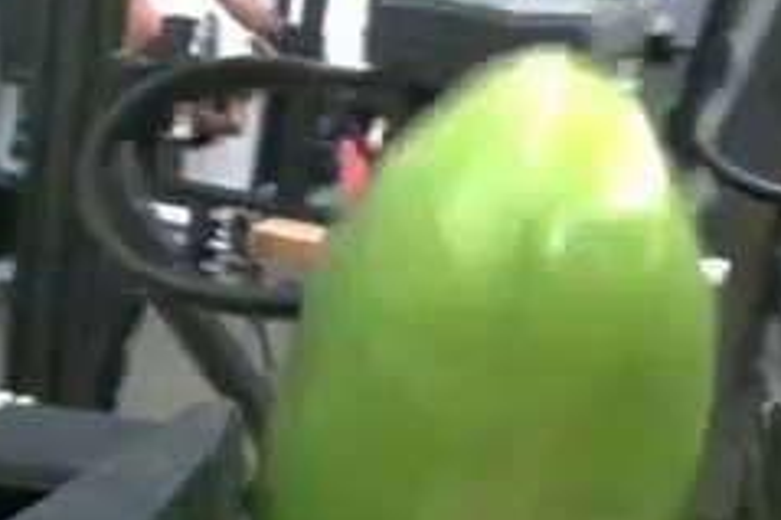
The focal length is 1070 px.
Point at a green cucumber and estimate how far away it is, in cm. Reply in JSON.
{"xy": [481, 449], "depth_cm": 8.6}
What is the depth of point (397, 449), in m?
0.087
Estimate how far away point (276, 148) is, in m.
1.904
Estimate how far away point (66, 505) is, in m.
0.080
